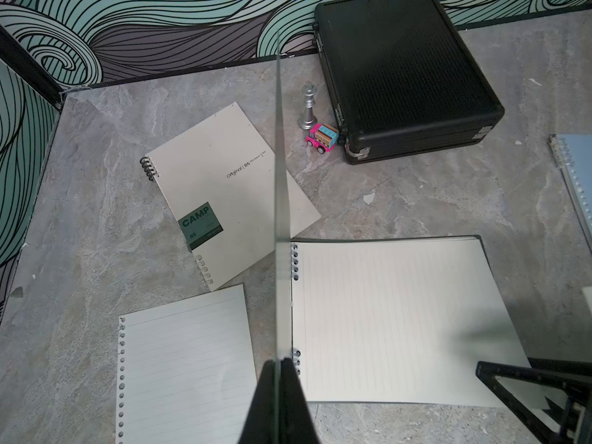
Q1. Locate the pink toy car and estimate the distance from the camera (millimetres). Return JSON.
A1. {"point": [324, 138], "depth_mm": 387}

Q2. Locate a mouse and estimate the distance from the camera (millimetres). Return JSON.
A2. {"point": null, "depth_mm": null}

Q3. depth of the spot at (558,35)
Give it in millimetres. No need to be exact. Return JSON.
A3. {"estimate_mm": 499}

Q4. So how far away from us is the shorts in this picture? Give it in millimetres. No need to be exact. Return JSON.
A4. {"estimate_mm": null}

